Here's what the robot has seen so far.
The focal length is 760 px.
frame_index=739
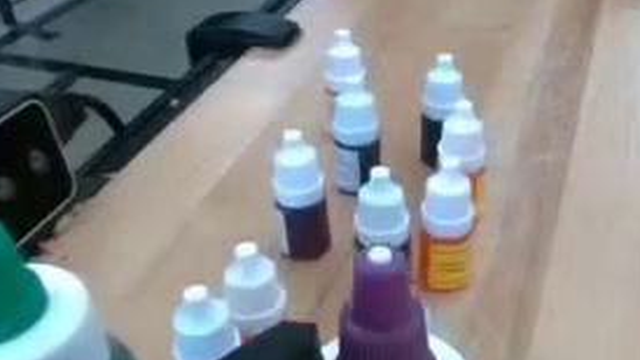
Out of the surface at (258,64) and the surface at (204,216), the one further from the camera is the surface at (258,64).
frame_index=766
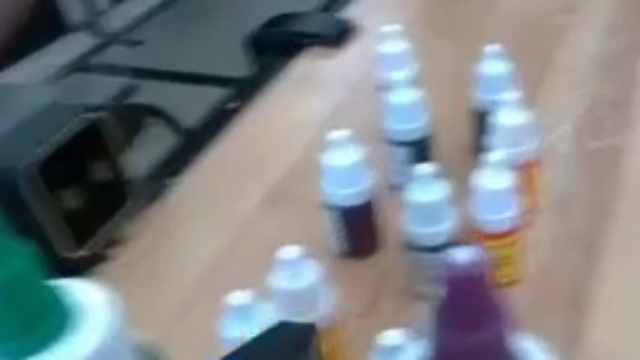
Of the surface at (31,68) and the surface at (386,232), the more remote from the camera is the surface at (31,68).
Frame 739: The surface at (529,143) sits 0.33 m from the camera.
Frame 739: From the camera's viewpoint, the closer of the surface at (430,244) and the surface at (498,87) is the surface at (430,244).
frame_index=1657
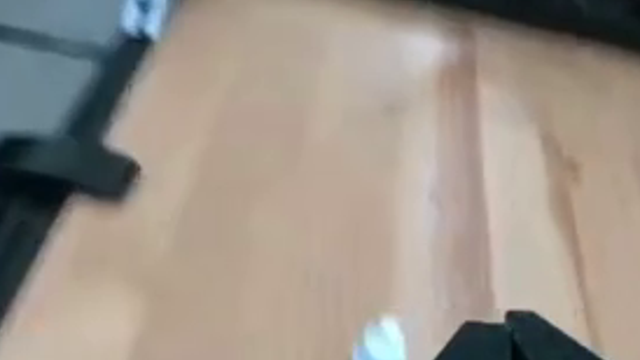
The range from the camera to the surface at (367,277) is 0.32 m.
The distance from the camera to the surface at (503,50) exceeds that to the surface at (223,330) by 0.20 m.
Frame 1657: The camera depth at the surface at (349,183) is 0.37 m.
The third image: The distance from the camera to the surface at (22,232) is 0.32 m.
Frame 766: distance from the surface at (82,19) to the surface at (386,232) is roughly 2.58 m
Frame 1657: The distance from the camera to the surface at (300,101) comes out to 0.41 m.
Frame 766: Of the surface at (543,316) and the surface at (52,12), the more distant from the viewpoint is the surface at (52,12).
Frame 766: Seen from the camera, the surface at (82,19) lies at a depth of 2.68 m.
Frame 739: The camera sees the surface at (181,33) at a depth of 2.42 m.
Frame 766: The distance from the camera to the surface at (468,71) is 0.38 m.
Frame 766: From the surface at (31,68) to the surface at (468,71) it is 2.33 m.
